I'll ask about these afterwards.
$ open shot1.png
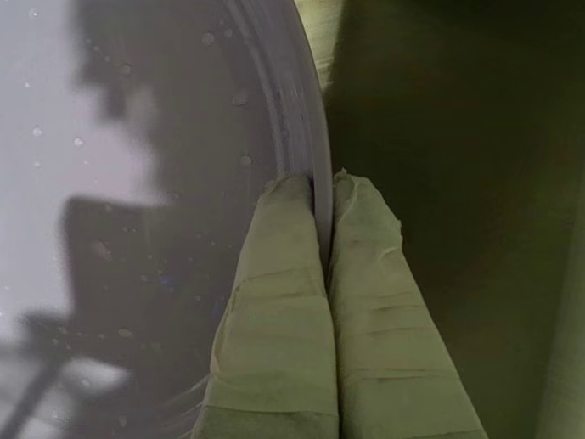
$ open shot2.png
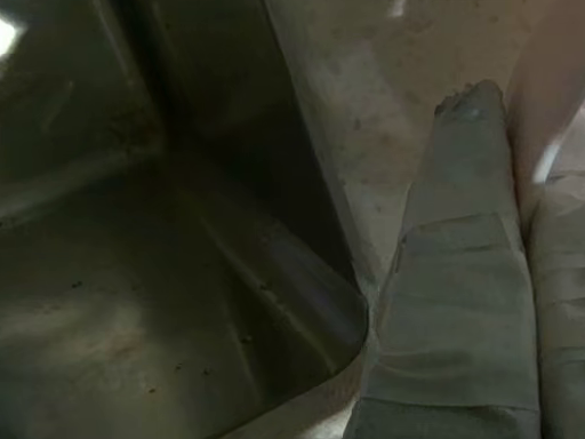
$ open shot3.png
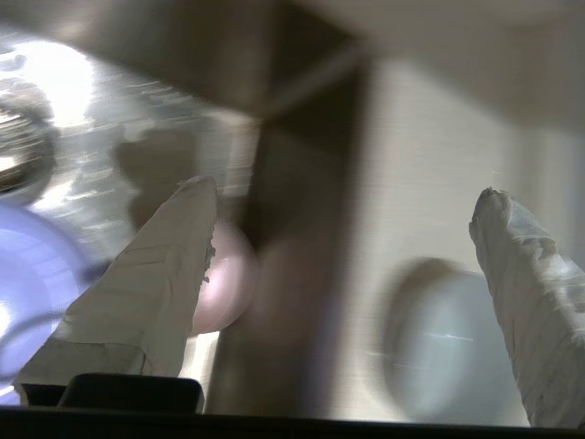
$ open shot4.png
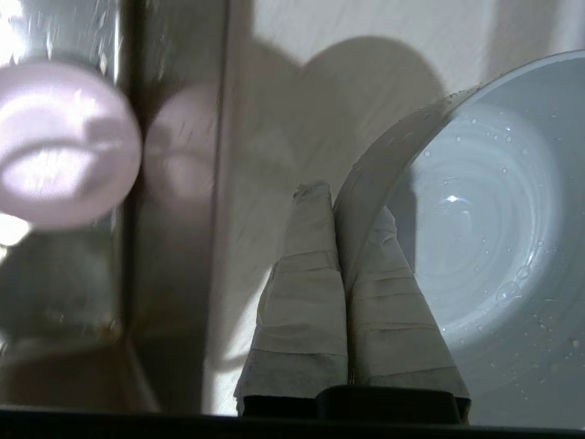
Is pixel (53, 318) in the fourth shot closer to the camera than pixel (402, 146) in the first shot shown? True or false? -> False
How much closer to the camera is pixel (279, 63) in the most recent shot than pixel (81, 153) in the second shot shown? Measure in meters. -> 0.161
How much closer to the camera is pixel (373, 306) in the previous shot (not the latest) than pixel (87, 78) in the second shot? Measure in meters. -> 0.063
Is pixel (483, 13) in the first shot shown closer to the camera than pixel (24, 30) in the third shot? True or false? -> True
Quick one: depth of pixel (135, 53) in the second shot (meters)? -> 0.344
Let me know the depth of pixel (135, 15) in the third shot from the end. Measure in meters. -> 0.337
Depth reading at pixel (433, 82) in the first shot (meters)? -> 0.240
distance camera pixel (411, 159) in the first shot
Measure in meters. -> 0.247
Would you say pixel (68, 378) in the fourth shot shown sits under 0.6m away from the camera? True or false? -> True
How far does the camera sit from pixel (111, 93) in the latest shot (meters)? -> 0.327
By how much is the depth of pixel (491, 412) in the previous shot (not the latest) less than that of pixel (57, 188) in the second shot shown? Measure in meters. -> 0.060
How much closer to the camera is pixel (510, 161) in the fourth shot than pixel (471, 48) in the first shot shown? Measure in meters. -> 0.064
